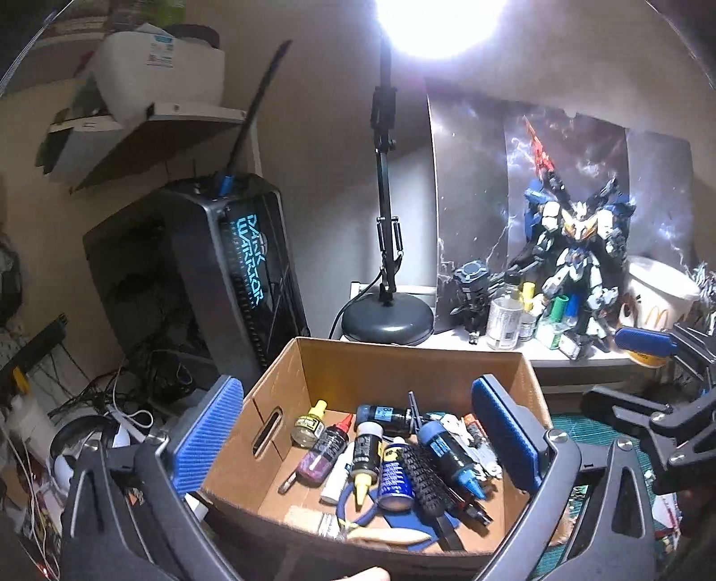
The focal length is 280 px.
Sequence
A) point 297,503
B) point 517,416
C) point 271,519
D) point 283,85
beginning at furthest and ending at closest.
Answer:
point 283,85
point 297,503
point 271,519
point 517,416

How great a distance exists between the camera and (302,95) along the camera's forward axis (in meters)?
0.393

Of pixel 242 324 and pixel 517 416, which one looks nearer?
pixel 517 416

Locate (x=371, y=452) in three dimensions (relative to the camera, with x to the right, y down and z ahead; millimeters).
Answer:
(19, 208, 336)

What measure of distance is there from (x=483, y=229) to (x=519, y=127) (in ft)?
0.672

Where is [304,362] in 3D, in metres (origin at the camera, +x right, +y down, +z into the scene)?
(-0.083, 0.099, 0.427)

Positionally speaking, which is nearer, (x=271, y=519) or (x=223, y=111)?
(x=271, y=519)

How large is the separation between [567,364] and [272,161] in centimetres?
61.0

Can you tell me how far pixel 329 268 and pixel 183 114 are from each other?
0.389m

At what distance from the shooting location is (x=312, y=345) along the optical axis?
409 mm

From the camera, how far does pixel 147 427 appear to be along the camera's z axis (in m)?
0.459

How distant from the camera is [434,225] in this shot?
46.2cm

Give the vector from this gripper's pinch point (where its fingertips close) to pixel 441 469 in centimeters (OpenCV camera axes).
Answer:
(10.3, 17.1, 14.8)

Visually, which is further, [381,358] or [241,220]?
[381,358]

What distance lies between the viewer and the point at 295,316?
479 millimetres

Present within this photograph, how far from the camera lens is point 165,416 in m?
0.569

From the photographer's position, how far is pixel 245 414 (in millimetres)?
283

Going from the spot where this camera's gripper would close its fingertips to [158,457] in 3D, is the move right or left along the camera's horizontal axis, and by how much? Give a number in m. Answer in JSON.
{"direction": "left", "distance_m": 0.058}

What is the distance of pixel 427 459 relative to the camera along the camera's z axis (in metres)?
0.306

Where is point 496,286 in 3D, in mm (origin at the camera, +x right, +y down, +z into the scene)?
(197, -19, 356)

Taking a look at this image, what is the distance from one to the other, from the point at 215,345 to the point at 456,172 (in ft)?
1.397

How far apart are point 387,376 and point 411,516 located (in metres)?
0.208

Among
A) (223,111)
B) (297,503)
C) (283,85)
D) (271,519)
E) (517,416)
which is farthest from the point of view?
(283,85)

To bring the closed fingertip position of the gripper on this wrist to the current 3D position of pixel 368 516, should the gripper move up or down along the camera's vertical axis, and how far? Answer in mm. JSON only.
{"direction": "down", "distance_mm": 228}

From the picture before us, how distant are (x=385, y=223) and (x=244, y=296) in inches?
8.82

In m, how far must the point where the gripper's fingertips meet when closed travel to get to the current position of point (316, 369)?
0.313

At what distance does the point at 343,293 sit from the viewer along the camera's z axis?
557 millimetres
